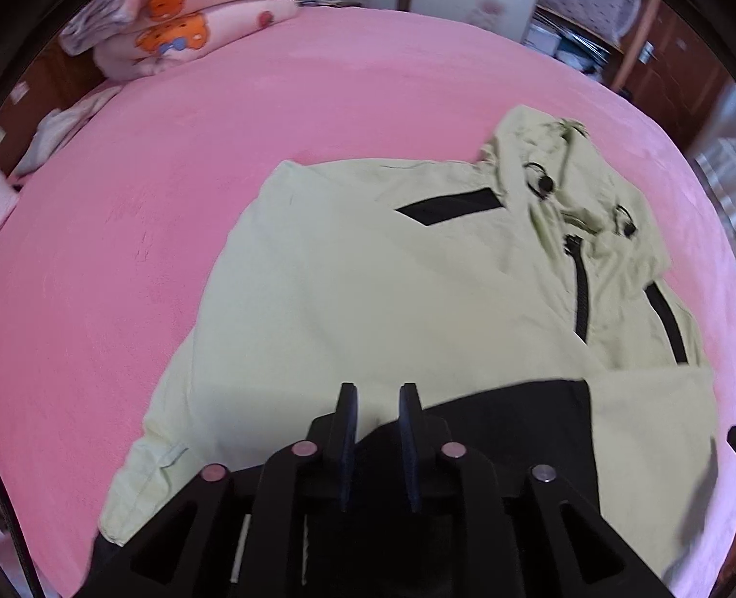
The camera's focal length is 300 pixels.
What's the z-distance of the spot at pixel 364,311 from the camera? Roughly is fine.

17 centimeters.

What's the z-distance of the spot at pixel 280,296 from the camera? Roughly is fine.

17 centimeters.

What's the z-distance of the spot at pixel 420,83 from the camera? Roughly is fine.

39 centimeters.

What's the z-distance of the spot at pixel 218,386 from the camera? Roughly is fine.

15 centimeters.

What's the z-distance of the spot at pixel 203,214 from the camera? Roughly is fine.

25 centimeters.

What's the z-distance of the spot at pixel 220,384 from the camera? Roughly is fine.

15 centimeters.

